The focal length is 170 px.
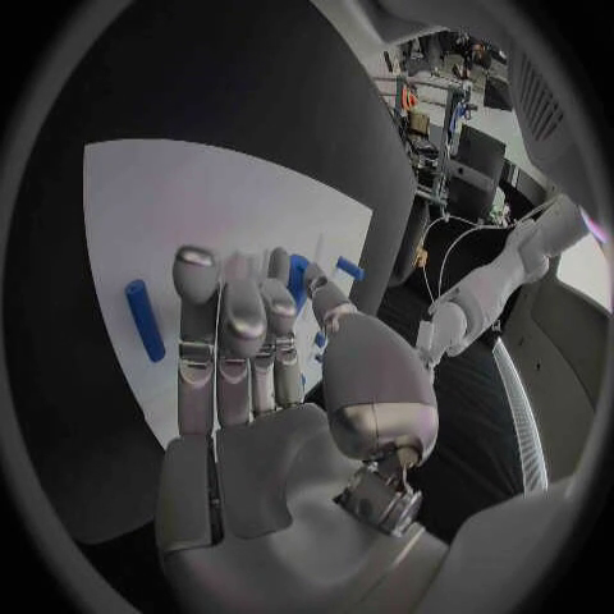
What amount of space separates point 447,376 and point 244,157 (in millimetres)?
1959

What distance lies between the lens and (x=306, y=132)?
13.9cm

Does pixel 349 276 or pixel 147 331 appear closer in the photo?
pixel 147 331

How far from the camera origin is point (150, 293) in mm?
95

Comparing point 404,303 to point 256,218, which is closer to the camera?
point 256,218

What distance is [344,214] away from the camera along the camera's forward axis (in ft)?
0.761

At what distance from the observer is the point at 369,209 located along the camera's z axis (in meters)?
0.284

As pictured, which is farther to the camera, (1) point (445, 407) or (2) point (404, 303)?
(2) point (404, 303)

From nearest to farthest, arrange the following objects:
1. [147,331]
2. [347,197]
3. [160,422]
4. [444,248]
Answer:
[147,331] → [160,422] → [347,197] → [444,248]

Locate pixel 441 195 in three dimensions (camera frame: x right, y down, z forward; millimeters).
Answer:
(1061, -673, 939)

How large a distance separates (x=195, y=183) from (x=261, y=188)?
0.184 ft

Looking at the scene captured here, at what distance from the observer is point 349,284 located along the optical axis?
1.142 ft

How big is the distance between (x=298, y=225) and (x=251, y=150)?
8.1 cm

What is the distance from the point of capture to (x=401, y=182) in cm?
37.7

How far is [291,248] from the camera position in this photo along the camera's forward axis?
0.601ft

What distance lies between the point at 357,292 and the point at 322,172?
287 millimetres

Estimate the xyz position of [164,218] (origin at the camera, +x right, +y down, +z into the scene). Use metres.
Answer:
(-0.090, -0.046, 0.086)

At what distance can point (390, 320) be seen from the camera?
185.2 centimetres

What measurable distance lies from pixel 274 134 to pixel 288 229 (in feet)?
0.248

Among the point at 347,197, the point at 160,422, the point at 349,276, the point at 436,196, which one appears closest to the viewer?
the point at 160,422

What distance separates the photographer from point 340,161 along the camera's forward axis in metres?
0.191

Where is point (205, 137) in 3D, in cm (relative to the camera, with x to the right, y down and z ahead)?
(-6.5, -9.2, 8.4)

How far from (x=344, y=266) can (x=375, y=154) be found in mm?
177
